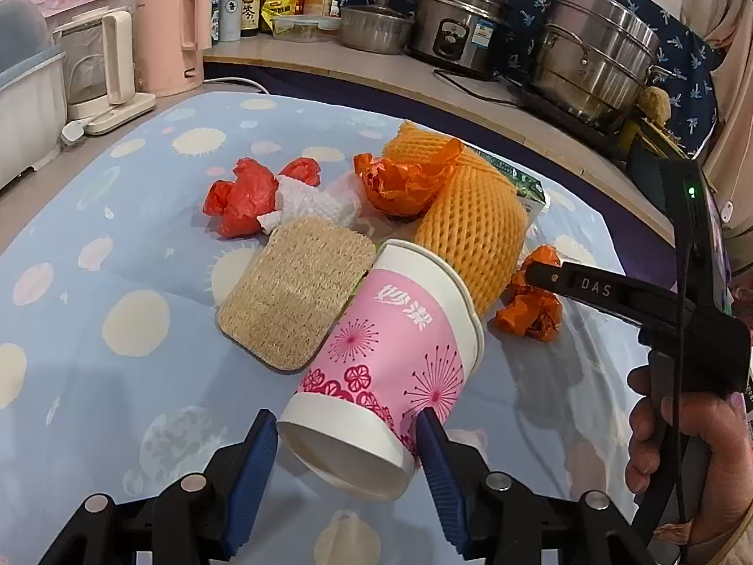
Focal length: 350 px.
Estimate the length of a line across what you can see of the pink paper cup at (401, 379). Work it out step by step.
Actual size ≈ 5.4 cm
Opposite edges: (328, 337), (451, 409)
Size in pixels = √((451 − 328)² + (409 − 337)²) = 143 px
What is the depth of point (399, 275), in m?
0.132
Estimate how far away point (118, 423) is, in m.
0.160
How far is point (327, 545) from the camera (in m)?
0.148
